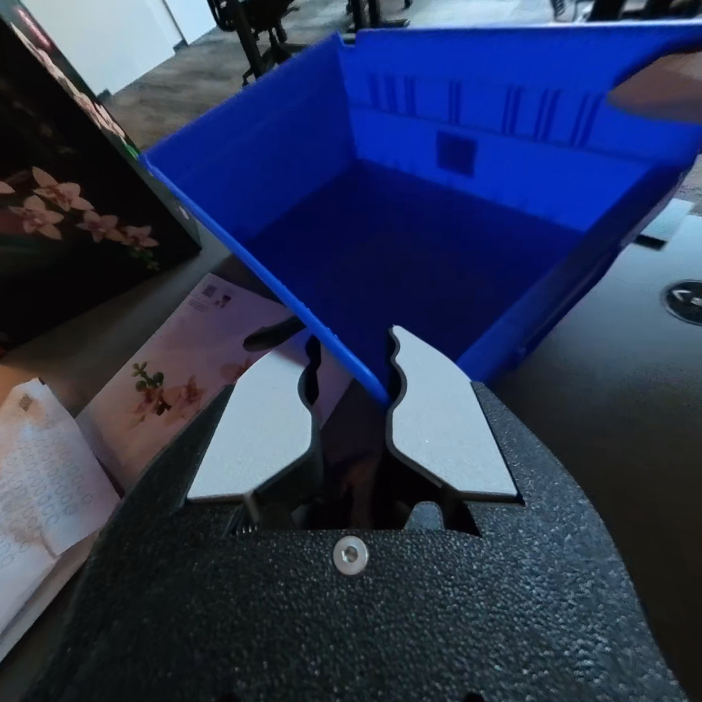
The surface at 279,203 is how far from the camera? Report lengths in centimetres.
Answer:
about 31.0 cm
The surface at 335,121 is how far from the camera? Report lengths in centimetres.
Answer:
about 30.0 cm
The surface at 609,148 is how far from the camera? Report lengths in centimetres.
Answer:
about 17.0 cm
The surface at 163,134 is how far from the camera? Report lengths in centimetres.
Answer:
about 233.6 cm
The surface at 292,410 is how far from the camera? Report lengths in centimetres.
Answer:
about 8.4 cm
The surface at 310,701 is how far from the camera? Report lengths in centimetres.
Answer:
about 3.6 cm
